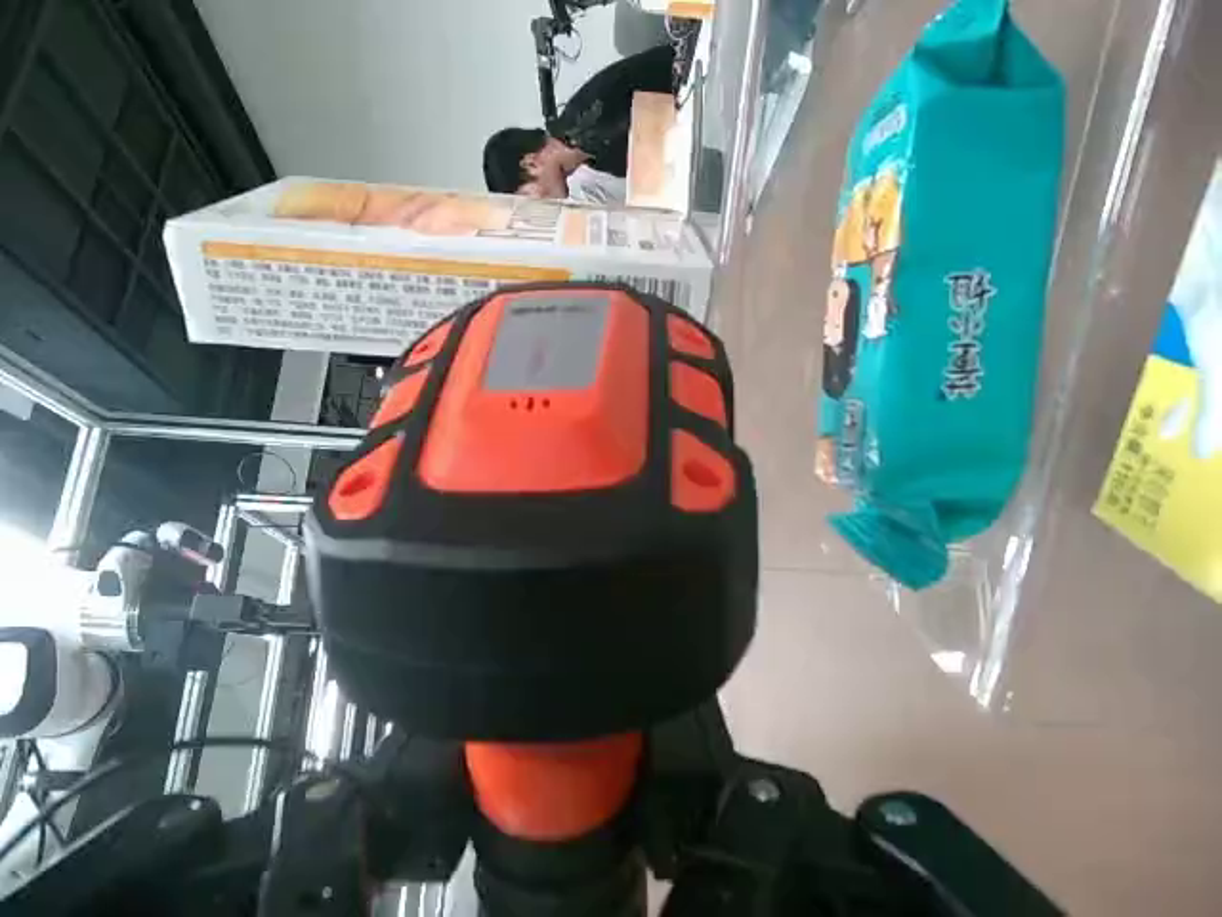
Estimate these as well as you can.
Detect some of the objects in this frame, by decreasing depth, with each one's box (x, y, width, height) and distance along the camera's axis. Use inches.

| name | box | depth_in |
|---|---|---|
| white cardboard box | [164, 178, 548, 177] | 8.2 |
| teal snack package | [815, 0, 249, 588] | 5.8 |
| yellow and blue package | [1094, 166, 128, 436] | 5.2 |

